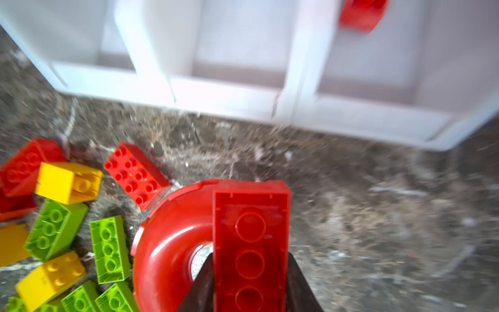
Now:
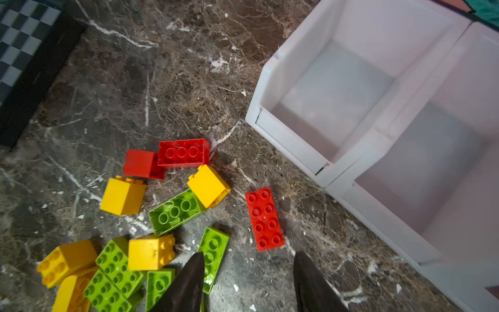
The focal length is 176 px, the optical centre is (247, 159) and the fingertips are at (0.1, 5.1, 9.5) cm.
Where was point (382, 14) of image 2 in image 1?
out of view
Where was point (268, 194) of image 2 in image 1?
[123, 150]
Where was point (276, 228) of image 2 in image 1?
[144, 177]
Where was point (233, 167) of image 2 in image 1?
[93, 148]
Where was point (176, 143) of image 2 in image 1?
[12, 162]
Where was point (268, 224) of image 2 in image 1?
[136, 179]
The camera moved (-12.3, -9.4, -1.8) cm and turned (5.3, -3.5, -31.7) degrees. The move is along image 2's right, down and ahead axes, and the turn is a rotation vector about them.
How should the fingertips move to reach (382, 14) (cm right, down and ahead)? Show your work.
Same point in image 1: out of view, so can't triangulate
Depth by eye ≈ 18.5 cm
Right of the camera ≈ 14.4 cm
Down from the camera ≈ -14.3 cm
Offset = (right, down, depth) - fingertips = (14.4, -14.3, 18.5) - (0.1, 5.1, 9.5) = (14.3, -19.4, 9.0) cm
Between the fingers? no
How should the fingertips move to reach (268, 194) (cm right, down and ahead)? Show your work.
Same point in image 1: (123, 150)
Lens distortion: small
With the camera's turn undone = (123, 150) rotated by (-5.3, 3.5, 31.7) degrees = (157, 108)
Parallax in x = 157 - 268 = -111 px
Pixels from centre = 157 - 247 = -90 px
Depth = (focal length · move right - pixels from centre · move ahead) / parallax = (176 · (-12.3) - (-90) · (-1.8)) / (-111) = (-2164.8 - 162) / (-111) = -2326.8 / (-111) = 21.0 cm
Right of the camera ≈ 2.5 cm
Down from the camera ≈ 3.8 cm
Offset = (right, down, depth) - fingertips = (2.5, 3.8, 21.0) - (0.1, 5.1, 9.5) = (2.4, -1.3, 11.5) cm
Between the fingers? no
